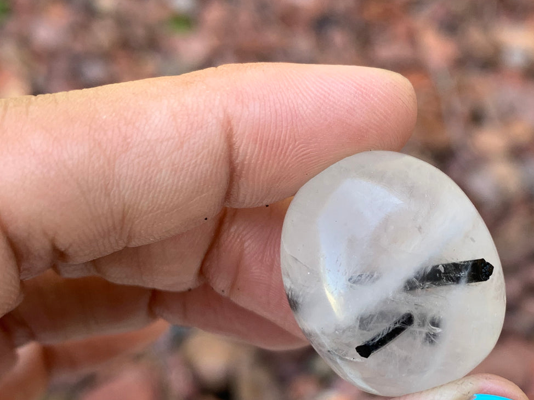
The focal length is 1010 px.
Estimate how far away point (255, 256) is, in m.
0.149
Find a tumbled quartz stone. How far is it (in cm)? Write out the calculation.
Pixel: (392, 272)
Endpoints: (333, 165), (452, 379)
Apparent span = √((452 − 333)² + (379 − 165)²) = 245 px
Actual span ≈ 2.9 cm
Depth = focal length × actual span ÷ apparent span = 1010 × 2.9 ÷ 245 = 12.0 cm
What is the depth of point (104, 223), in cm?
12.7
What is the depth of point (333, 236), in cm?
11.9
